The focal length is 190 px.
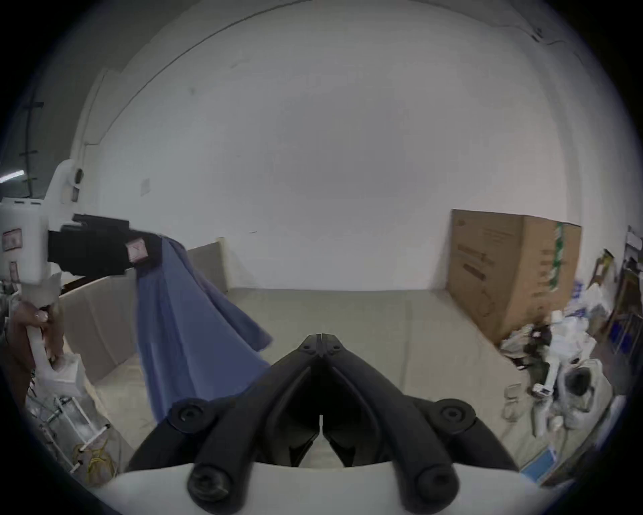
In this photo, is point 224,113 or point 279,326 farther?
point 224,113

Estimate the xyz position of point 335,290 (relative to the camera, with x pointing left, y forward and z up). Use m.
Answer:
(-0.088, 1.172, -0.205)

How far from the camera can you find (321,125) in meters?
0.963

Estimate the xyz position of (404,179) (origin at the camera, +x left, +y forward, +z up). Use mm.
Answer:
(-469, 955, 445)

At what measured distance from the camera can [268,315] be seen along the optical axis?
0.912 meters

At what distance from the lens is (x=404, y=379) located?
0.459 metres

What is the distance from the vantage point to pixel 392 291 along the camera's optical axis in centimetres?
109.7

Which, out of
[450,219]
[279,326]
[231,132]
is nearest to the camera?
[279,326]

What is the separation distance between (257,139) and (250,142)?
0.058m

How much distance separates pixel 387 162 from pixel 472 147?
60.0 cm

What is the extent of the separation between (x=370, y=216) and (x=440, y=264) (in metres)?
0.533

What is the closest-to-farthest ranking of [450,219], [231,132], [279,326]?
[279,326], [450,219], [231,132]

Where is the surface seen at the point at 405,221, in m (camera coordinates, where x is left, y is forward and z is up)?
(-0.482, 1.012, 0.207)

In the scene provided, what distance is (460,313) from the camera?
2.433ft

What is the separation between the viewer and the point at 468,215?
2.509 feet

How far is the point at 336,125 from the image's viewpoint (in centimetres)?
94.7

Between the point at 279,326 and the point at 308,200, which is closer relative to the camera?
the point at 279,326

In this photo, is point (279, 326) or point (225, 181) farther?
point (225, 181)

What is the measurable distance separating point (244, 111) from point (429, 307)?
1.705 meters

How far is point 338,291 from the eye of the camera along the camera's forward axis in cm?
117.0

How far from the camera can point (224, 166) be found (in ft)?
3.734

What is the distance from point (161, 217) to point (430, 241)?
2.218m

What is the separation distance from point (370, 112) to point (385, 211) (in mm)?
613
